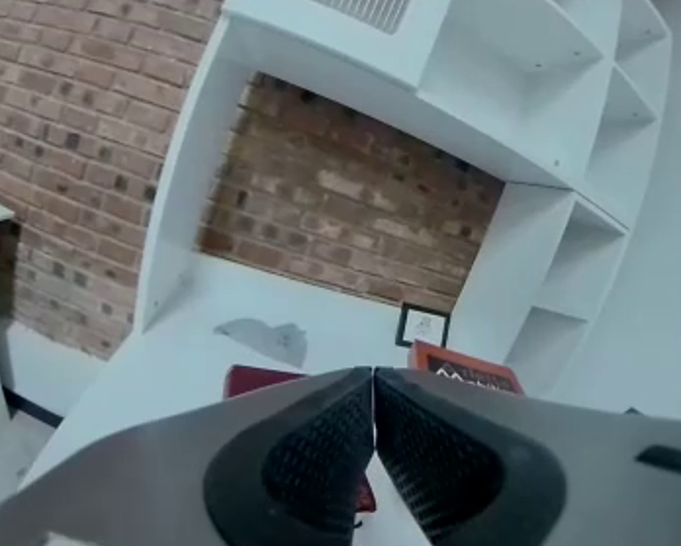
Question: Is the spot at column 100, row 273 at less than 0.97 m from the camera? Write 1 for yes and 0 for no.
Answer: 1

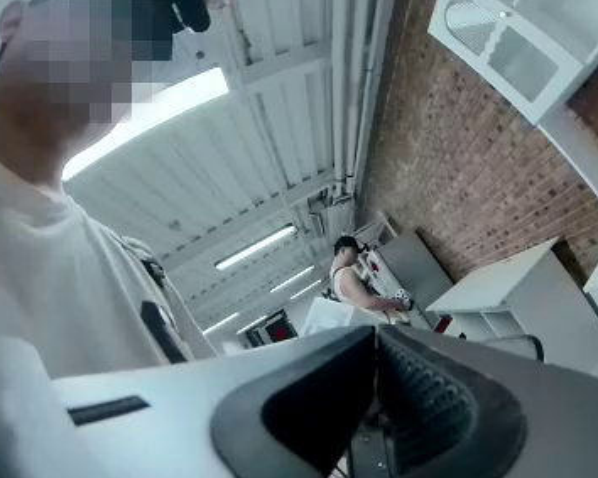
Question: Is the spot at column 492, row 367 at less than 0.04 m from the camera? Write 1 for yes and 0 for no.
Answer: 0

